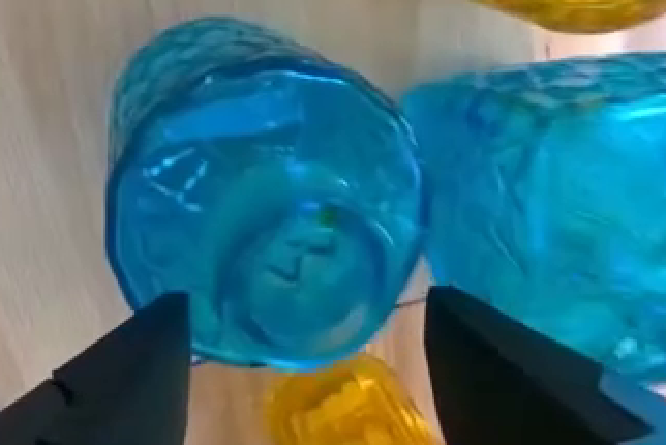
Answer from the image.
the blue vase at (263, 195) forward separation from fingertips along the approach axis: 1.0 cm
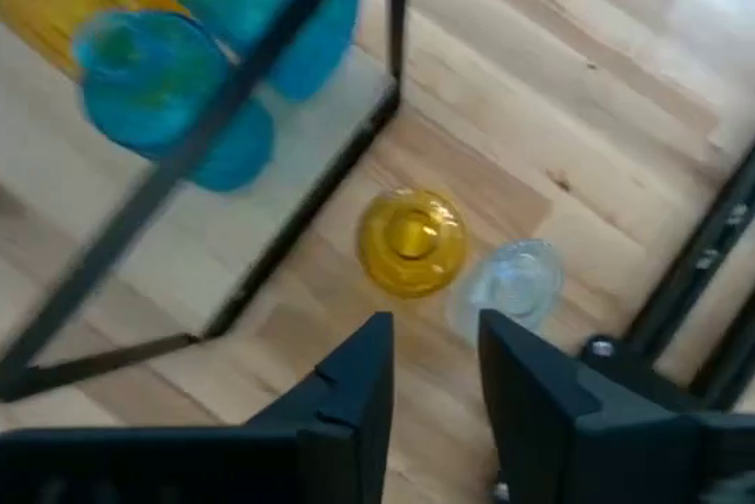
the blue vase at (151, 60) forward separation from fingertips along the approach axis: 10.0 cm
